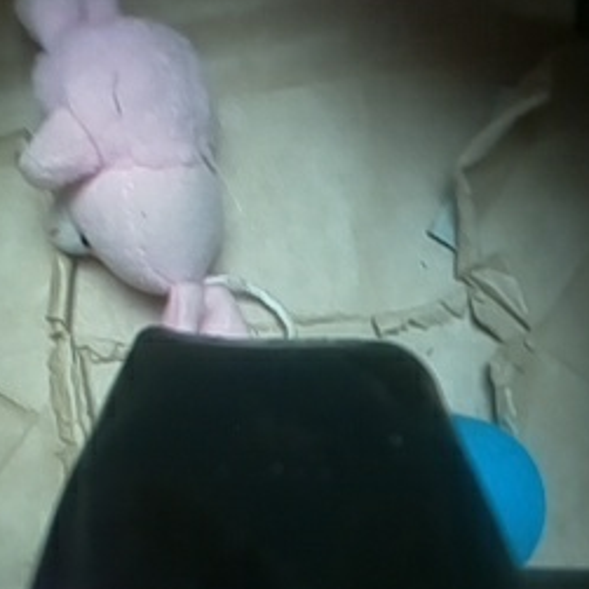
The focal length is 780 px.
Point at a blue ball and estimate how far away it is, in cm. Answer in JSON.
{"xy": [505, 468], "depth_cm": 17.1}
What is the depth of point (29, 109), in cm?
20.2
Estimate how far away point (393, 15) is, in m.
0.209
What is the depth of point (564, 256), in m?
0.205
